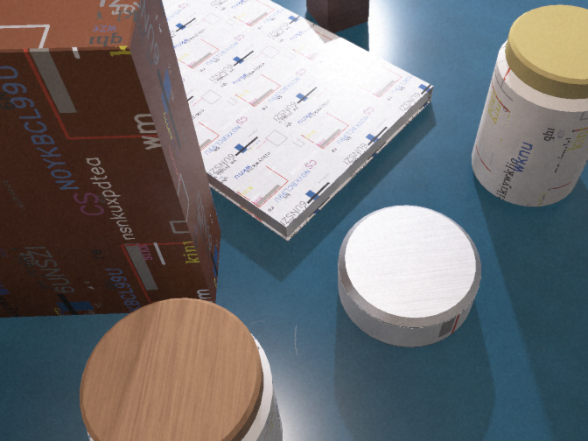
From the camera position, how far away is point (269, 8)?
1.795ft

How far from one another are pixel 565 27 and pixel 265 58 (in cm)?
23.2

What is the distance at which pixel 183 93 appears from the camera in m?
0.327

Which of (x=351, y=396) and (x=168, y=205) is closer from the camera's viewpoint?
(x=168, y=205)

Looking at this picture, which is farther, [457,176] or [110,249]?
[457,176]

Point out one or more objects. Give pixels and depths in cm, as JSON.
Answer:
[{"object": "book", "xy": [284, 105], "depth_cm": 47.9}, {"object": "can", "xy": [408, 276], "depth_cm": 36.8}, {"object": "jar", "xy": [549, 102], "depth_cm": 35.6}]

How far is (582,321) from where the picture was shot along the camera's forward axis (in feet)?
1.257

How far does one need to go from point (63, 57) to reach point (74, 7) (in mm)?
24

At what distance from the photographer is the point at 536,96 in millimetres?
358

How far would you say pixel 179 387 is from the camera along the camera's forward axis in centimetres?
27.4

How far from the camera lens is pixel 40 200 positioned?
309 millimetres

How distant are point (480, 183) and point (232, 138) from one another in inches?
7.04

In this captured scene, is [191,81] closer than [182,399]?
No

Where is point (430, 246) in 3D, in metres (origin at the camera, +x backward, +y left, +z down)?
(-0.379, -0.082, 0.015)

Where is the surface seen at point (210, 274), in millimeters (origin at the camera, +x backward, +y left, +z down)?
(-388, 50, 32)

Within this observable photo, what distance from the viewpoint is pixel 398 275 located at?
1.210 ft

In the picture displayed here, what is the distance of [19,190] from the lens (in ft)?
0.992

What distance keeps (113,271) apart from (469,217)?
9.18 inches
